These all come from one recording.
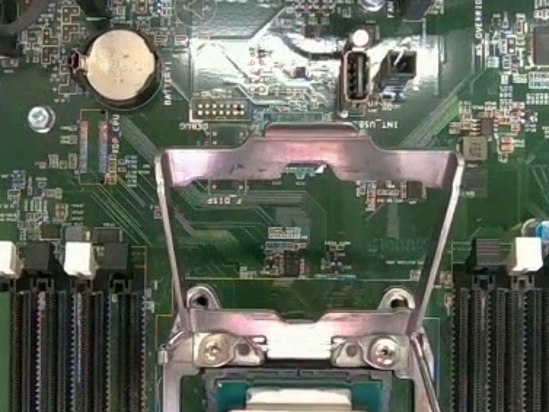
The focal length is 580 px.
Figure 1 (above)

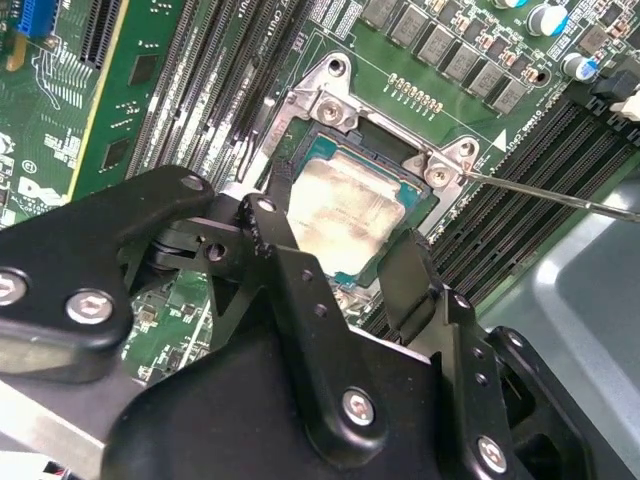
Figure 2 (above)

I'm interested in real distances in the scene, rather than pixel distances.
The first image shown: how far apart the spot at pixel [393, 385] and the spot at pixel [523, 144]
7.7 centimeters.
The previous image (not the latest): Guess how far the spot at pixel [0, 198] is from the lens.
16.4 centimeters.
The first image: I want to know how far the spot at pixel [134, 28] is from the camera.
16.8 centimeters.
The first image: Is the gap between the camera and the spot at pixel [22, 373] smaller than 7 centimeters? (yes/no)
No.
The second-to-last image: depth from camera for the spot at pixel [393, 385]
15.8 centimeters.
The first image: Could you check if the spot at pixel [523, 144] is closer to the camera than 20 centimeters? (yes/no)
Yes.
